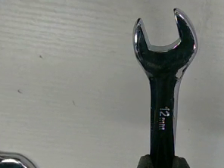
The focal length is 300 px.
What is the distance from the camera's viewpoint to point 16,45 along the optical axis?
17.8cm

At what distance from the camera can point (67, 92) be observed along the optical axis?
0.183 m

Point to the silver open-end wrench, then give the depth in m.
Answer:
(164, 79), 0.119 m

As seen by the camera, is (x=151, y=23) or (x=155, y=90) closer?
(x=155, y=90)

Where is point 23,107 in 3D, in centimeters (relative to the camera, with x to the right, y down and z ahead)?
(-5.4, 1.5, 19.4)

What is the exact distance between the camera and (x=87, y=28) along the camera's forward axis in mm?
165

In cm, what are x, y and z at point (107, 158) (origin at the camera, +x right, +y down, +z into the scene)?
(-0.3, 4.9, 19.7)

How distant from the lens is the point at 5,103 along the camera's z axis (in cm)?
19.6

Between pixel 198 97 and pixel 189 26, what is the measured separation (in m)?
0.061

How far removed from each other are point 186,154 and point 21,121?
107mm

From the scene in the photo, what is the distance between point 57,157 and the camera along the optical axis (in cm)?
20.6

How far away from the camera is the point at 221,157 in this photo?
0.585 ft

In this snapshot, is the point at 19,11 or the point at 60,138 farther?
the point at 60,138

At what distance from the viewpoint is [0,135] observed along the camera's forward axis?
0.681 ft

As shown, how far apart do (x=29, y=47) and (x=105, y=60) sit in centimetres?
4.3

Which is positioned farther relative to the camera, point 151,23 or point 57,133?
point 57,133

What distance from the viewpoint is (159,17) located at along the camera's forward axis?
0.154 metres

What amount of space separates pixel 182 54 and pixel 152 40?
0.150 feet
